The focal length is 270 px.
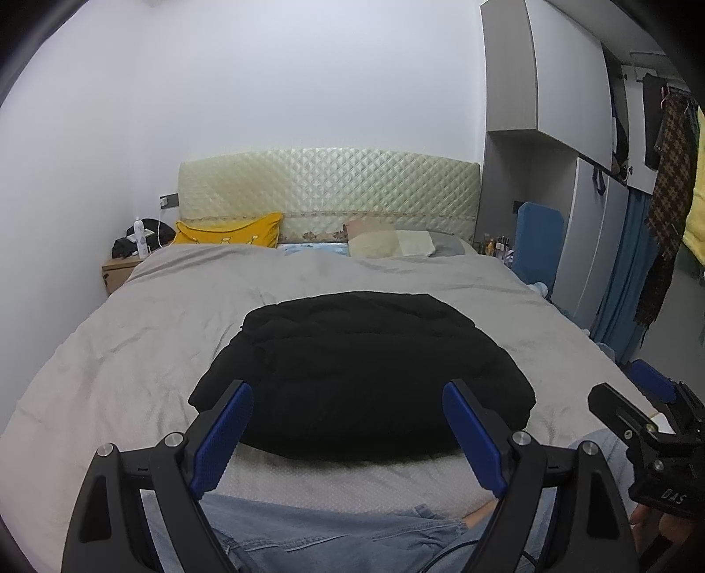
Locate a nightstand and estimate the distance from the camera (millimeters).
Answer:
(118, 267), 1097 millimeters

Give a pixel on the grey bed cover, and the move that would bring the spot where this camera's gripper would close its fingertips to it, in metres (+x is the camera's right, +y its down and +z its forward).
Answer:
[131, 353], offset (-0.574, 0.087, 0.411)

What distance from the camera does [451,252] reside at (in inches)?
47.22

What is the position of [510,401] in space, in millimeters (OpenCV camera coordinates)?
(264, 154, 369)

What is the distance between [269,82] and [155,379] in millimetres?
1549

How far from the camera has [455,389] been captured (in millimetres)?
108

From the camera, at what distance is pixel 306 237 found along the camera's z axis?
4.751 ft

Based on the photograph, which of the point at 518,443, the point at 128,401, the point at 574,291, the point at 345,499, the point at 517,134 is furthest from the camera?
the point at 574,291

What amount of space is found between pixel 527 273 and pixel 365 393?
1232mm

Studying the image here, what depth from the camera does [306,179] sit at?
1315 mm

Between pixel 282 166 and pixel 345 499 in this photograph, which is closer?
pixel 345 499

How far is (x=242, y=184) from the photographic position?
1.285 meters

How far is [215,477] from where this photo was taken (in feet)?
0.229

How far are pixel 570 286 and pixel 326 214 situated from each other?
153.5 cm

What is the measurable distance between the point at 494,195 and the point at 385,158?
72.0 cm

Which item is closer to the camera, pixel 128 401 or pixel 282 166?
pixel 128 401

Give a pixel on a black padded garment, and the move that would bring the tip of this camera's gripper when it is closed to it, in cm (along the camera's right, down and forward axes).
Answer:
(366,370), offset (2.4, 5.2, 23.5)

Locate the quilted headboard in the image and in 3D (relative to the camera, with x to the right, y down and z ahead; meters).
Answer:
(330, 185), at (-0.099, -0.646, 1.341)

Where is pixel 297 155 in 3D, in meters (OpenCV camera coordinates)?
(-0.272, -0.799, 1.255)

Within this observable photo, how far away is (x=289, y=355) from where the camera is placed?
389mm

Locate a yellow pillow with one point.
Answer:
(228, 229)

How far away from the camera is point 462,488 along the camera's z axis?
0.316m
